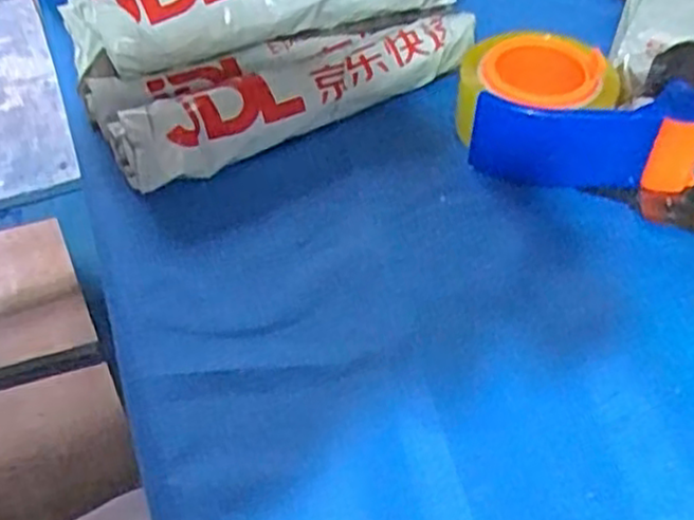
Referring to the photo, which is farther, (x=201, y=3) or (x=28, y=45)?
(x=28, y=45)

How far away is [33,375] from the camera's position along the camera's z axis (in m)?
1.02

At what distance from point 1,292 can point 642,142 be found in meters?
1.09

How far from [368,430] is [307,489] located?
44 millimetres

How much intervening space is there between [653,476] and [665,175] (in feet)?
0.69

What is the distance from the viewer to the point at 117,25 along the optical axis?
0.52 meters

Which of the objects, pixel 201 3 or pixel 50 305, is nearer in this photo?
pixel 201 3

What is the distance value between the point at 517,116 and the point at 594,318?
0.14 meters

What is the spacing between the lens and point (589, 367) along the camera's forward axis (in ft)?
1.36

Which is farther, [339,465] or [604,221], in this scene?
[604,221]

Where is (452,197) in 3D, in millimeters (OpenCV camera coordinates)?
(69, -41, 508)

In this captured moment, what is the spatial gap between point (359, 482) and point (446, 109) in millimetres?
292

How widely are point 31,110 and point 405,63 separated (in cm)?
52.7

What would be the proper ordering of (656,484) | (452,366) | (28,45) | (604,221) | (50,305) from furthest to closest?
(50,305), (28,45), (604,221), (452,366), (656,484)

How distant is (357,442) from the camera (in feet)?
1.27

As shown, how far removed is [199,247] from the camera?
0.48 meters

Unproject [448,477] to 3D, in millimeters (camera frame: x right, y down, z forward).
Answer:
(50, 107, 376)

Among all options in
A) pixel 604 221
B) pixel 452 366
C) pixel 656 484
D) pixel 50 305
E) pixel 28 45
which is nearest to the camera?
pixel 656 484

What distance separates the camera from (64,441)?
1.08 metres

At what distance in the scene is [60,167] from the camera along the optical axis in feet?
2.66

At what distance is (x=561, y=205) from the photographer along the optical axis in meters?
0.51

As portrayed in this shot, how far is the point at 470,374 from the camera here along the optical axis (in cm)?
41.4

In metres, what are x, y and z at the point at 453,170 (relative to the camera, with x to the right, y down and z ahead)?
(0.072, -0.061, 0.523)
